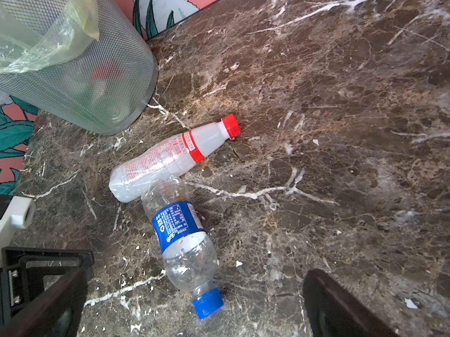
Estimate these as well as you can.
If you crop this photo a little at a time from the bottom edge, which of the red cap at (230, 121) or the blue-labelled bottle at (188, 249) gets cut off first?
the blue-labelled bottle
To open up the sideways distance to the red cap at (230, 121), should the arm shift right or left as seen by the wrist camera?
left
